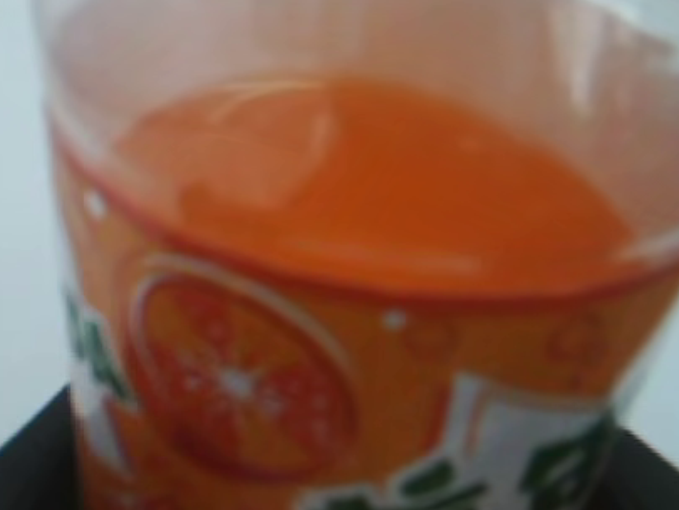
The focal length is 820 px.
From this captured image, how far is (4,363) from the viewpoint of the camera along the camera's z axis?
0.815 feet

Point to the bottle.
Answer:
[383,317]

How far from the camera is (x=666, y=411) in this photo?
10.36 inches

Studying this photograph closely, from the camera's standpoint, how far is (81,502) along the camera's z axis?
10.0 centimetres

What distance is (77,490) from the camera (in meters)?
0.099

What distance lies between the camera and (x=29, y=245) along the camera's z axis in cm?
29.1

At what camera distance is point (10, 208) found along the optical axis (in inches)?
12.01

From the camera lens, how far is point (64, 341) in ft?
0.848

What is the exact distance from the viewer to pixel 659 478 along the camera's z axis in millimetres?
92
